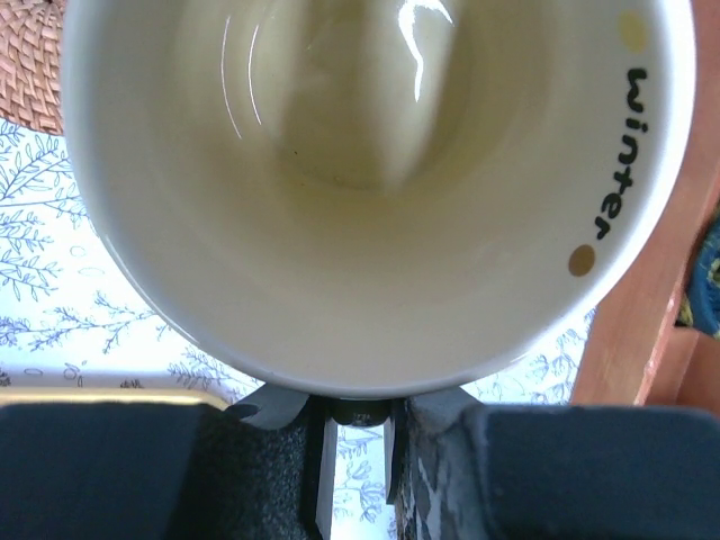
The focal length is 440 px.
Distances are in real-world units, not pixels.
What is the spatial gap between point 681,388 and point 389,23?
0.326 meters

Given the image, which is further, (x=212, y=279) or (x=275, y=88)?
(x=275, y=88)

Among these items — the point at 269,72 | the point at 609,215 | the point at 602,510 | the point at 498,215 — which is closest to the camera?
the point at 602,510

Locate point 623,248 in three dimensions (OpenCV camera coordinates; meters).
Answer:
(0.045, -0.005, 0.076)

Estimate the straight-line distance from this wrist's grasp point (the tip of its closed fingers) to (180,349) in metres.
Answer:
0.131

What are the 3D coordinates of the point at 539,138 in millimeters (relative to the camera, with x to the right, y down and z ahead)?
(42, -33, 106)

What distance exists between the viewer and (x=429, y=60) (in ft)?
0.459

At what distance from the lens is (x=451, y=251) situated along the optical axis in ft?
0.375

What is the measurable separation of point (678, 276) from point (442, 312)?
0.195 metres

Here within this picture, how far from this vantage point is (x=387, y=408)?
76 millimetres

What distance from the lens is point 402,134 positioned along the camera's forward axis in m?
0.148

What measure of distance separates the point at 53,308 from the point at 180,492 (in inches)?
9.12

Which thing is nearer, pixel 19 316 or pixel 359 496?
pixel 359 496

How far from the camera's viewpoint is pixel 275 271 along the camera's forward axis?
0.349ft

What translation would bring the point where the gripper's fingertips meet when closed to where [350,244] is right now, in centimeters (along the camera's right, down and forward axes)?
(-0.3, -2.7, -2.1)

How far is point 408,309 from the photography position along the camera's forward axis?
0.333 ft

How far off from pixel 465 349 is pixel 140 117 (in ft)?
0.254

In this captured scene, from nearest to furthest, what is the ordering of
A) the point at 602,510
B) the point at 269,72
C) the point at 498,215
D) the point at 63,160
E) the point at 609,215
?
the point at 602,510
the point at 609,215
the point at 498,215
the point at 269,72
the point at 63,160

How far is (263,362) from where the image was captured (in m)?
0.084

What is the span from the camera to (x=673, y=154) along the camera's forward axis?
7.2 centimetres

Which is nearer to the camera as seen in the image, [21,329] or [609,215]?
[609,215]

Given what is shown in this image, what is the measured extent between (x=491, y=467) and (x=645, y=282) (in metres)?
0.263

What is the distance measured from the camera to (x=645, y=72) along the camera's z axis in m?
0.073

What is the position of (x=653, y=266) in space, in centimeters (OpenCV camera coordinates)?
(16.0, -0.5, 24.2)

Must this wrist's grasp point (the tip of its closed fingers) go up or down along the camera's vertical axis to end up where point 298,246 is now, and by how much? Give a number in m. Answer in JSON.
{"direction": "up", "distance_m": 0.026}

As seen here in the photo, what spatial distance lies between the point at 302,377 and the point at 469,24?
4.44 inches

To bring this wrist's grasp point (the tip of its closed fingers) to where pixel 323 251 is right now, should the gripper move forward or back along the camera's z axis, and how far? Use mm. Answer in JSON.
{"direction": "back", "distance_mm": 27}
